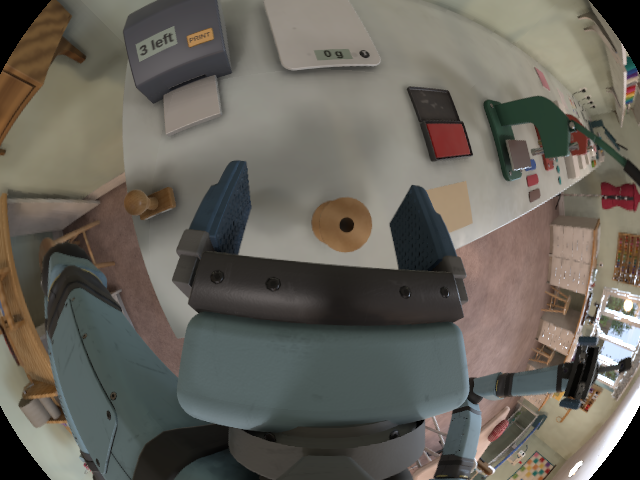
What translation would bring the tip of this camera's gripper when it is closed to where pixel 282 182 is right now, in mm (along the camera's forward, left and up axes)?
(156, 55, 51)

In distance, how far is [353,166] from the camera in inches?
11.82

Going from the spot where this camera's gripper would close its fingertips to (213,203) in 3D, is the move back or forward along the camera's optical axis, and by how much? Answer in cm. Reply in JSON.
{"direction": "back", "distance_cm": 4.3}

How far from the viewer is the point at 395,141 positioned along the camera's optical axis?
12.13 inches

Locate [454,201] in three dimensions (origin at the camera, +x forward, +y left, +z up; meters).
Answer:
(0.342, -0.247, 0.071)

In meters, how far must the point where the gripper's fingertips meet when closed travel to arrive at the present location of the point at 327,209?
0.11

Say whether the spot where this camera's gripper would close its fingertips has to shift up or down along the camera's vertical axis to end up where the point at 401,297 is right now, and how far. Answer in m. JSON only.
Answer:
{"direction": "down", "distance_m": 0.046}

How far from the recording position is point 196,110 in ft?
0.78

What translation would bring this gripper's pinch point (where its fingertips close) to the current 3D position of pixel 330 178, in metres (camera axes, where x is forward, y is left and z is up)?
(0.168, -0.010, 0.059)

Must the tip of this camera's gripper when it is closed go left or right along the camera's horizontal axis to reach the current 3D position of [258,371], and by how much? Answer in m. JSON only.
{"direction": "left", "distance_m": 0.020}

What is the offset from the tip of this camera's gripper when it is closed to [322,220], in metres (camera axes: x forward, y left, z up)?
(0.112, 0.002, -0.006)

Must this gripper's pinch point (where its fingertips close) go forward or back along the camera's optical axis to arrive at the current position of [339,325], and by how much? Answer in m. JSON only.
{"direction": "back", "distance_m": 0.067}

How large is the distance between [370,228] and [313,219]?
0.271ft

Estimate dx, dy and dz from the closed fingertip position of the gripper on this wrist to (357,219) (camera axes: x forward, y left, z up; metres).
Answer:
(0.119, -0.039, -0.004)

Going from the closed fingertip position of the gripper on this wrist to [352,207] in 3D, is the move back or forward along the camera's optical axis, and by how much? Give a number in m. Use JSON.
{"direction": "forward", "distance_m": 0.116}

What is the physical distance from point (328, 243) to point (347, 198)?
0.182ft

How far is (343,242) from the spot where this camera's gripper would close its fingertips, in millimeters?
125

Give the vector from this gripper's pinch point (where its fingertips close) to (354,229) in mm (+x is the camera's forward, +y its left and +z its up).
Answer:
(120, -35, -15)

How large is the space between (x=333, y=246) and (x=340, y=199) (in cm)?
5.4

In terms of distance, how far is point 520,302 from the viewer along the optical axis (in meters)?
1.76
